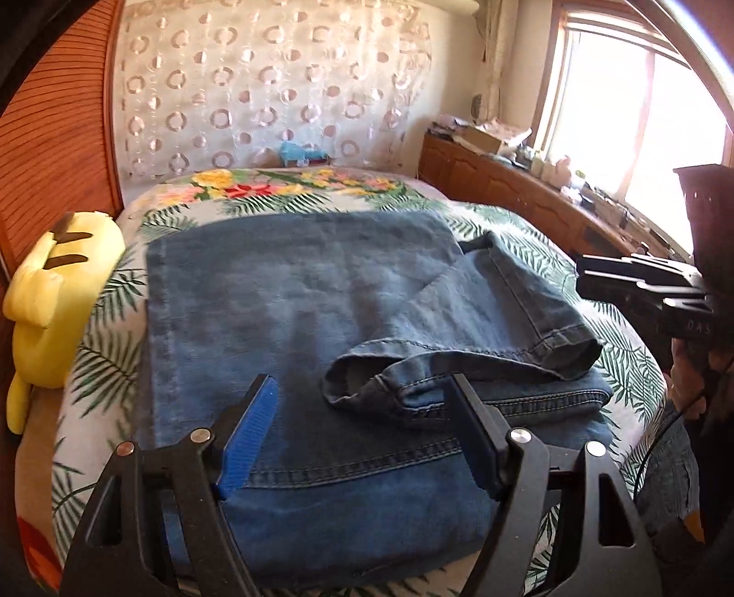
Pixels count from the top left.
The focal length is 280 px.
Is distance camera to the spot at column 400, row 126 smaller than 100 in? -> yes
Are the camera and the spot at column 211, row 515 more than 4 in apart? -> no
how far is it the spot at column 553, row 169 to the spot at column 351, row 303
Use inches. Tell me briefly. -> Roughly 70.7 in.
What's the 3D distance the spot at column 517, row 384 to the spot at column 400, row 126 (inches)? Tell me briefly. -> approx 84.7 in
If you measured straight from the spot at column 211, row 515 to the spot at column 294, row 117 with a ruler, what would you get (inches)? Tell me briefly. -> Estimated: 81.4 in.
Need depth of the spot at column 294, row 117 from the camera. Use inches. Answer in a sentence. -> I'd estimate 61.6 in.
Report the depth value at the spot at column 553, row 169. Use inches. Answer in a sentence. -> I'd say 49.8 in.
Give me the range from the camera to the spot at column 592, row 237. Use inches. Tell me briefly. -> Around 38.4 in.
